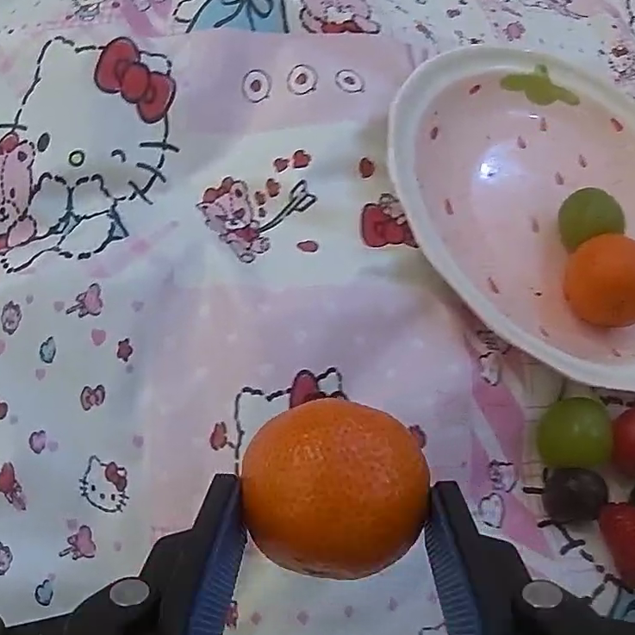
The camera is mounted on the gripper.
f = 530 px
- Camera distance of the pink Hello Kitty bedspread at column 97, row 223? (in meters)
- 0.193 meters
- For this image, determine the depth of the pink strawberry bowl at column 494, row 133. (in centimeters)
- 25.6 centimeters
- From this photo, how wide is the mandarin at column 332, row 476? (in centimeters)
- 4.0 centimeters
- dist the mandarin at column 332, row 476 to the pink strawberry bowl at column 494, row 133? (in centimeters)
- 22.7 centimeters
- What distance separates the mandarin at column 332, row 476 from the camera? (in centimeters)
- 10.2 centimeters
